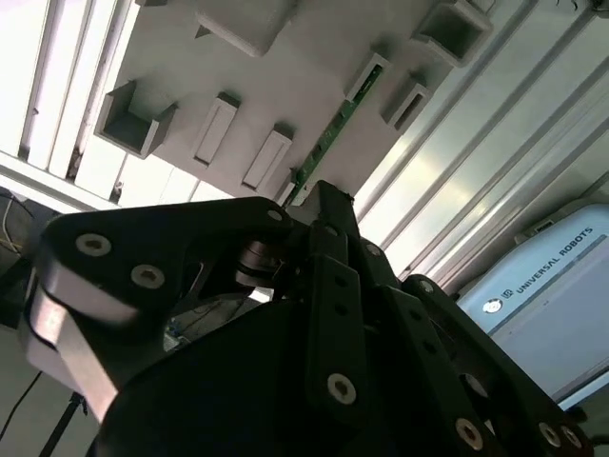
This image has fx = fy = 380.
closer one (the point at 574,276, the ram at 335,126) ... ram at 335,126
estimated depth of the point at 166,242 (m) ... 0.085
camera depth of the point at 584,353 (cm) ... 39.4
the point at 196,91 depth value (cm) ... 28.0
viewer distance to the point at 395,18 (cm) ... 25.3
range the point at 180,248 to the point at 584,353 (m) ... 0.467
